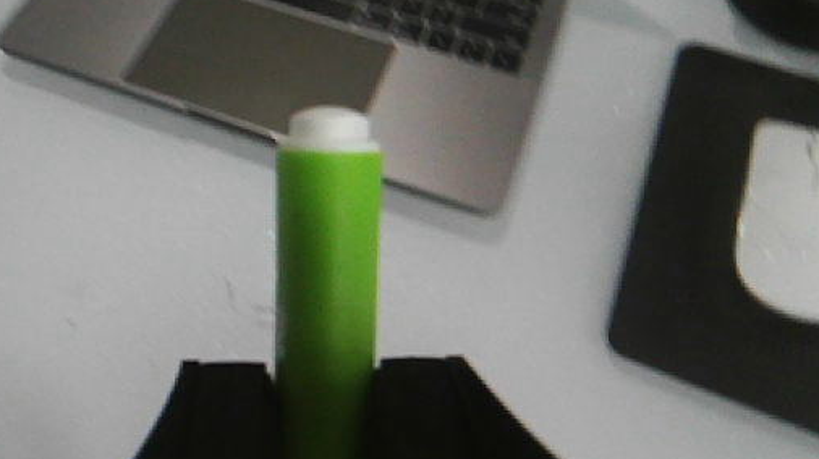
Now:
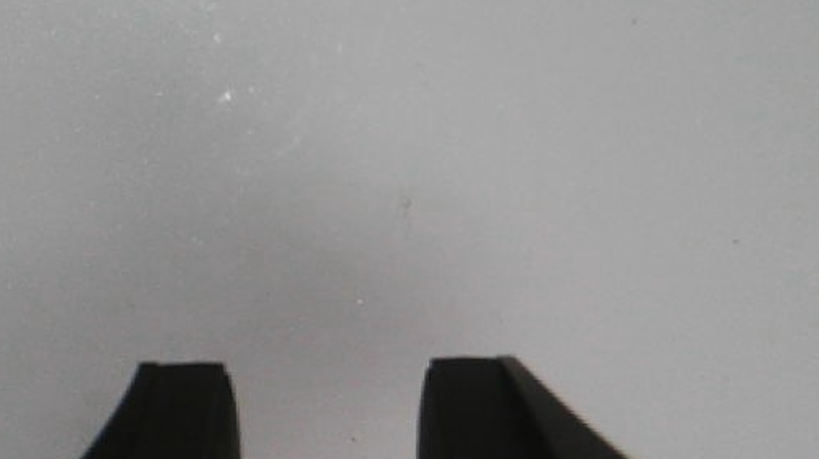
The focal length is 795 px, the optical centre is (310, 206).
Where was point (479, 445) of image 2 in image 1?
on the gripper
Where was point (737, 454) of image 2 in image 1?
out of view
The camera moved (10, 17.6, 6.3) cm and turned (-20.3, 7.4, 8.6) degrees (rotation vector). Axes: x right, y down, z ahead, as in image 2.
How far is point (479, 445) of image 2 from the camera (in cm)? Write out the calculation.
Match in image 1: it moves with the camera, so can't triangulate
Depth by eye ≈ 9.3 cm
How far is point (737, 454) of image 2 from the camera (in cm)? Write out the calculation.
Match in image 1: out of view, so can't triangulate
Depth by eye ≈ 24.8 cm
